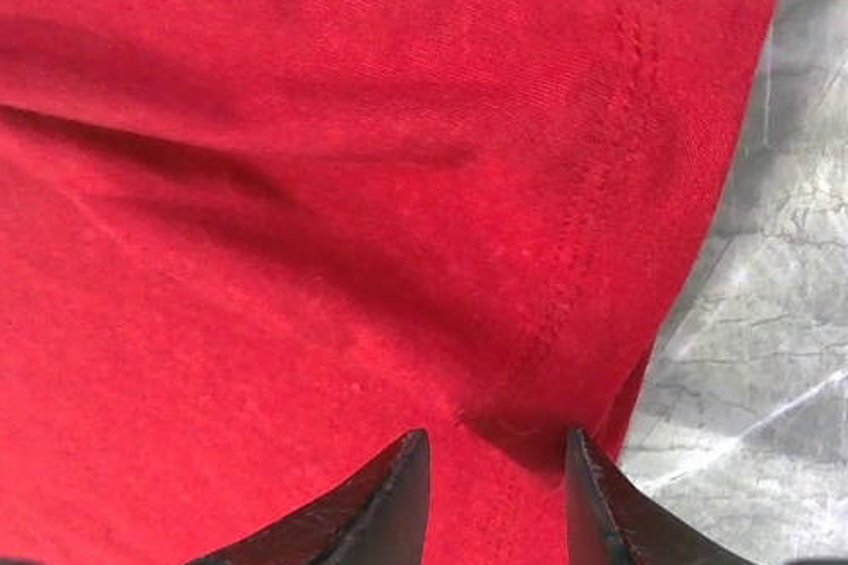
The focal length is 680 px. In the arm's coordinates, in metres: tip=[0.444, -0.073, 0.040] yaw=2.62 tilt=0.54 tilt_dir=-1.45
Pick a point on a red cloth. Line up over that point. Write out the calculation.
Red cloth: at (297, 211)
Spot straight below the gripper: (524, 405)
Error right in the picture ≈ -0.059 m
Error up in the picture ≈ 0.044 m
Picture right, in the arm's axes = (cos(yaw), sin(yaw)) = (cos(2.62), sin(2.62)) = (-0.867, 0.498)
Picture up, in the arm's axes = (-sin(yaw), cos(yaw)) = (-0.498, -0.867)
Move = error right × picture right + error up × picture up = -0.059 × (-0.867, 0.498) + 0.044 × (-0.498, -0.867) = (0.029, -0.068) m
New position = tip + move = (0.444, -0.073) + (0.029, -0.068) = (0.473, -0.141) m
Distance to move = √(0.029² + (-0.068)²) = 0.074 m
Lined up to begin with (within 0.02 m)? 0.074 ≥ 0.02, so no
